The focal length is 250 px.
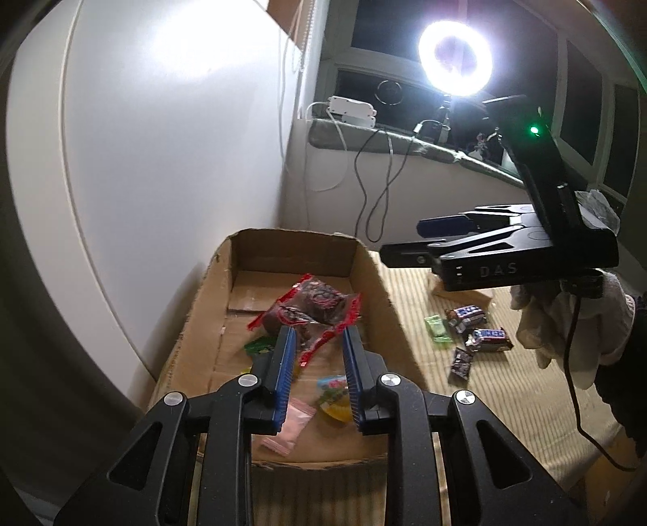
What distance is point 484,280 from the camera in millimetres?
108

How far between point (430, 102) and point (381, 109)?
0.324 m

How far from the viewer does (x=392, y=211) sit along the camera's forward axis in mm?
700

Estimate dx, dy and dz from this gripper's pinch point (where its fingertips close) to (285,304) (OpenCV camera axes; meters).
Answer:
(-0.035, 0.004, 0.131)

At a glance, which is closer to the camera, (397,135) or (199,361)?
(199,361)

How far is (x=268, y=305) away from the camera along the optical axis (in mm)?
281

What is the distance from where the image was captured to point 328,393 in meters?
0.185

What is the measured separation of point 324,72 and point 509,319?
4.487 feet

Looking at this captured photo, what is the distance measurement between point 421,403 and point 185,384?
157 mm

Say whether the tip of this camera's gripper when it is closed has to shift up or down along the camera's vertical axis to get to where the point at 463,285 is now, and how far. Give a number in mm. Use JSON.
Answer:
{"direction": "up", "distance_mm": 26}

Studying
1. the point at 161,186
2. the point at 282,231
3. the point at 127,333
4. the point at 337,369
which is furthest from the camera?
the point at 282,231

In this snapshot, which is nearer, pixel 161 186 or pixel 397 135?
pixel 161 186

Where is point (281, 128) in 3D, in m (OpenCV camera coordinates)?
(-0.087, -0.327, 0.511)

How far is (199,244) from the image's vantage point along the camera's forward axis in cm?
27.0

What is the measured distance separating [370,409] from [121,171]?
0.637ft

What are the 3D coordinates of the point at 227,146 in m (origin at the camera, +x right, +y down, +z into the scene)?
(-0.121, -0.159, 0.283)

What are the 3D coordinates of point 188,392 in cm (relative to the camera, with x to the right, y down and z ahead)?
(-9.6, 9.1, 14.8)

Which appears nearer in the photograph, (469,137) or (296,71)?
(296,71)

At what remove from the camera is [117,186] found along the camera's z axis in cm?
12.0

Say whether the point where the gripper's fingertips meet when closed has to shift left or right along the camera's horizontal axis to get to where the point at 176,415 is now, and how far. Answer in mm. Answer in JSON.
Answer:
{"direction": "left", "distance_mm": 44}

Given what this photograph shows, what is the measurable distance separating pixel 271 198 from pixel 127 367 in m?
0.501

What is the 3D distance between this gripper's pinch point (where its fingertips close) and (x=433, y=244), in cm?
8.9

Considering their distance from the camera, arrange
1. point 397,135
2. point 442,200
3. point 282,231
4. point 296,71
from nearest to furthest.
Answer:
point 282,231
point 296,71
point 397,135
point 442,200

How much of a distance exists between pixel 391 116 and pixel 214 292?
1.505 meters

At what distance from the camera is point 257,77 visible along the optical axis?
0.298 m

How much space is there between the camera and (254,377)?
0.080 metres

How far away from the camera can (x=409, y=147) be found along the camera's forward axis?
0.591 m
